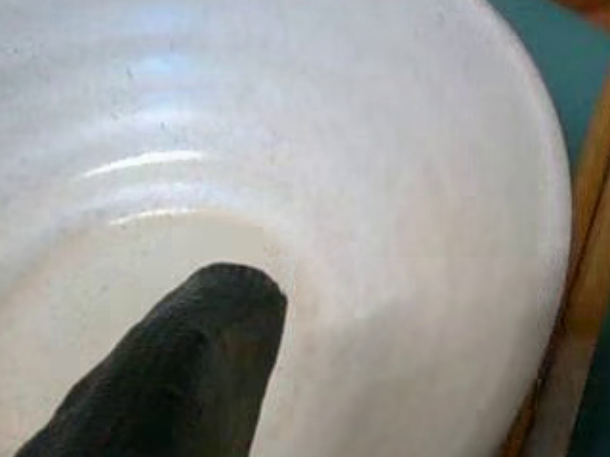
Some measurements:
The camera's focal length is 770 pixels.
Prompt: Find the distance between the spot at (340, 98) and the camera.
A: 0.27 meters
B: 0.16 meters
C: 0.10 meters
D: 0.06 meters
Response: B

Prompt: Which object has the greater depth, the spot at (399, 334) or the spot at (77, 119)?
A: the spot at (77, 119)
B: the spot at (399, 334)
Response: A

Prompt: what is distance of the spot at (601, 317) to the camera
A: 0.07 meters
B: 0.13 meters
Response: B

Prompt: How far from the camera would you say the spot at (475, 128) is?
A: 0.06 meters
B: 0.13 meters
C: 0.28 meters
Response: B

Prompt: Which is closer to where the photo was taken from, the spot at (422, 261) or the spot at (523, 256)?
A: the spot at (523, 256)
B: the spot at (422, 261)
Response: A

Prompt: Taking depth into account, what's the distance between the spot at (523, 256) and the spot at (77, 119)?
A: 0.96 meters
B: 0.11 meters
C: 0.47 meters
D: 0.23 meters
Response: B

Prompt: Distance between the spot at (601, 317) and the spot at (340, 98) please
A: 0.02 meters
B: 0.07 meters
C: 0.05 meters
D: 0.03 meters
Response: B

